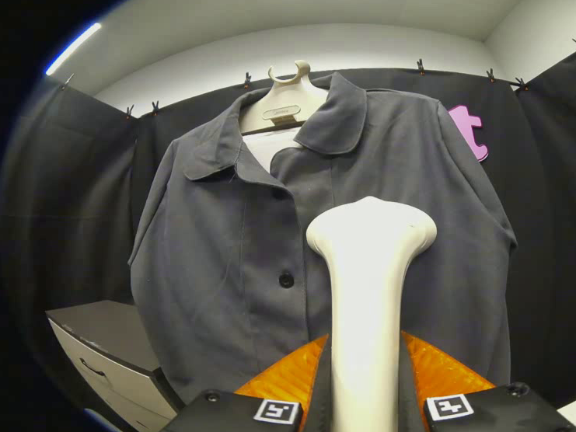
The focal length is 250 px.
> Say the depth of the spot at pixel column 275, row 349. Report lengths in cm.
The depth is 23.4 centimetres.
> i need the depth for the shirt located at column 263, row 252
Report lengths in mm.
I'd estimate 259 millimetres.
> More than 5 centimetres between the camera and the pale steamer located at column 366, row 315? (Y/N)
Y
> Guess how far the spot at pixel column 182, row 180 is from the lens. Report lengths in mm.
Approximately 322 millimetres.
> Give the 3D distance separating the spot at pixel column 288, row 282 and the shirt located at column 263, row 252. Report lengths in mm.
Around 43 millimetres, point to point.
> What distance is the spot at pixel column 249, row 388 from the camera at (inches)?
About 3.1 inches from the camera.
